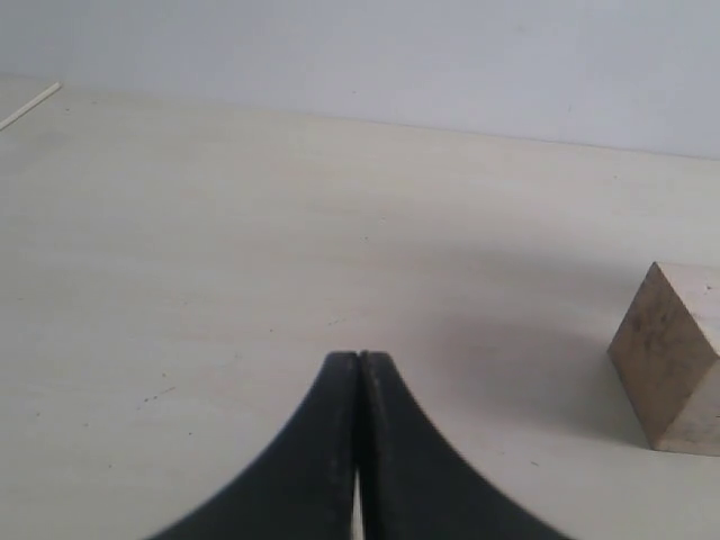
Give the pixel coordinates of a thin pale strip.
(x=33, y=104)
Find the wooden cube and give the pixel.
(x=668, y=359)
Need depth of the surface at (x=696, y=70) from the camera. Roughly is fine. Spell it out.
five hundred ninety-three millimetres
